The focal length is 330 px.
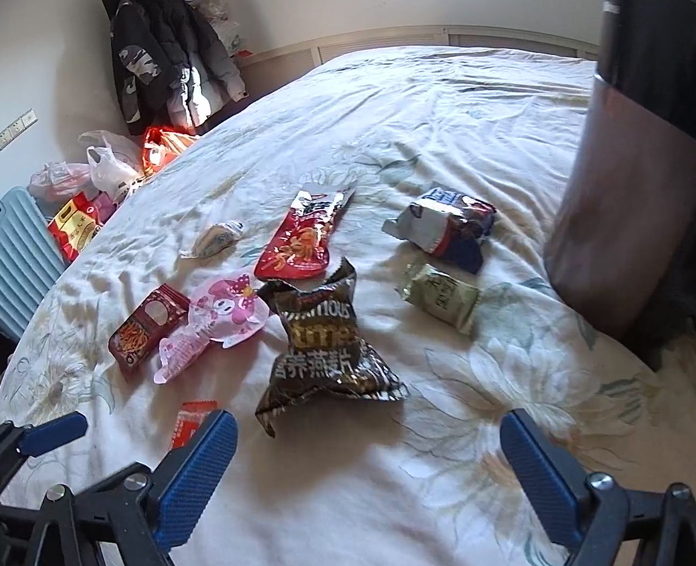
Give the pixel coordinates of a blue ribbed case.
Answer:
(4,259)

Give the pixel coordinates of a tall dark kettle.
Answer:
(663, 173)

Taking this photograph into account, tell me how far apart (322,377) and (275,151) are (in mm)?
401

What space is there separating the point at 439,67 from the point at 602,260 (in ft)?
2.804

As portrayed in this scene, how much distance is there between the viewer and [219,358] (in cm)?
21.6

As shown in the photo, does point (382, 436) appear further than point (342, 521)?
Yes

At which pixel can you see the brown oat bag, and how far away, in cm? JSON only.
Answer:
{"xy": [325, 344], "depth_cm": 16.0}

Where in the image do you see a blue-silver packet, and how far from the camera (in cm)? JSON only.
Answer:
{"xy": [443, 221], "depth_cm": 22.7}

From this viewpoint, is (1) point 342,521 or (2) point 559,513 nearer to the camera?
(2) point 559,513

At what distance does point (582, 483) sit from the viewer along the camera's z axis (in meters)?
0.055

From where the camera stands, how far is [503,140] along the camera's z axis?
1.222 feet

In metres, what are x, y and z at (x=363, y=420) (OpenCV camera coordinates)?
(0.008, 0.073, 0.164)

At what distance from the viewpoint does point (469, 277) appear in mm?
222

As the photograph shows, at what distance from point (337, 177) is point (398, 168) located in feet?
0.222

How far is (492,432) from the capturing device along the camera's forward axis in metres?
0.147

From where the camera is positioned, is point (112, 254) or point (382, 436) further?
point (112, 254)

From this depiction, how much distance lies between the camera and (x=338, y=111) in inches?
21.29

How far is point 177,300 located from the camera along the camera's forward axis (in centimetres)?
26.2

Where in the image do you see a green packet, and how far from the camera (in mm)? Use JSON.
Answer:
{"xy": [440, 293], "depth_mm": 196}

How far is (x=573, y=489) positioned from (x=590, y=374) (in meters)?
0.135

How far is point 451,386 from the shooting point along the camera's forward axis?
0.167 m

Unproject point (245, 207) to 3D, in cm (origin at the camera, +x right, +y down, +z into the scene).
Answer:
(-11.7, -8.7, 35.6)
